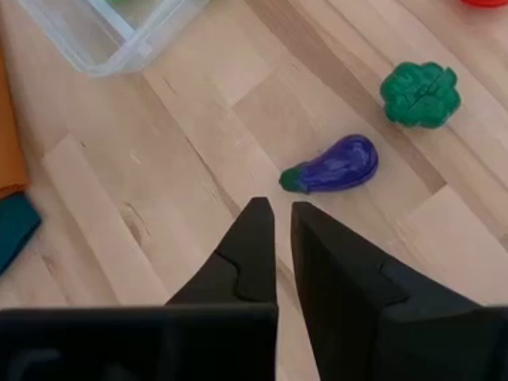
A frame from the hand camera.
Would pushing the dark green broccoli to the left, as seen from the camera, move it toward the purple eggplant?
yes
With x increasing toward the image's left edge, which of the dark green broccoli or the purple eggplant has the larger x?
the purple eggplant
